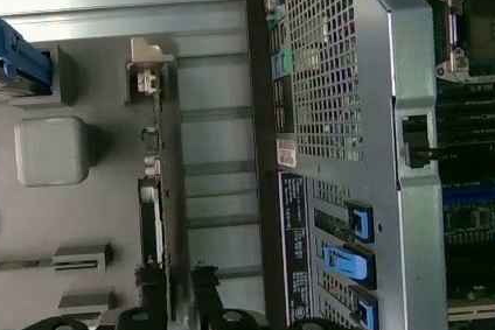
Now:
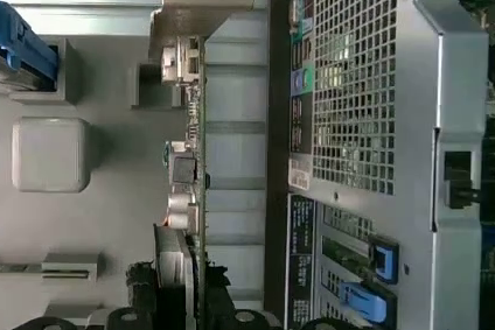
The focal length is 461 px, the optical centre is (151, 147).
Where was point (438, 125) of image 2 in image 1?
[394, 93]
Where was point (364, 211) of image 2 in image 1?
[342, 180]
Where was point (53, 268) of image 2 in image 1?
[63, 261]
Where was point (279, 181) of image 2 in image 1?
[268, 161]
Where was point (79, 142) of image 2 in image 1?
[75, 138]
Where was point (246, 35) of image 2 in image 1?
[226, 26]
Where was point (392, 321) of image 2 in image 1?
[373, 276]
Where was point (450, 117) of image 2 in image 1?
[403, 85]
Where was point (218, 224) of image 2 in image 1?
[215, 207]
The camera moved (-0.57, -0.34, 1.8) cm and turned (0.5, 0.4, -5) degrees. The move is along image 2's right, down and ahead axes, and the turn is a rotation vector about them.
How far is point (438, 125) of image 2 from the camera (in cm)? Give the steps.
In image 1: (394, 93)
Lens distortion: small
Without the rotation = (394, 93) rotated by (-0.5, -0.4, 5) degrees = (393, 118)
Disparity in x = 393 - 438 = -45 px
Pixels from centre = 393 - 151 = 242 px
Depth = (focal length × move right - pixels from centre × move ahead) / disparity = (461 × (-0.57) - 242 × 1.8) / (-45) = (-262.77 - 435.6) / (-45) = -698.37 / (-45) = 15.5 cm
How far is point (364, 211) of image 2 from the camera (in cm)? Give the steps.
In image 1: (342, 180)
Lens distortion: small
Without the rotation = (342, 180) rotated by (-0.5, -0.4, 5) degrees = (335, 200)
Disparity in x = 335 - 364 = -29 px
Pixels from centre = 335 - 151 = 184 px
Depth = (focal length × move right - pixels from centre × move ahead) / disparity = (461 × (-0.57) - 184 × 1.8) / (-29) = (-262.77 - 331.2) / (-29) = -593.97 / (-29) = 20.5 cm
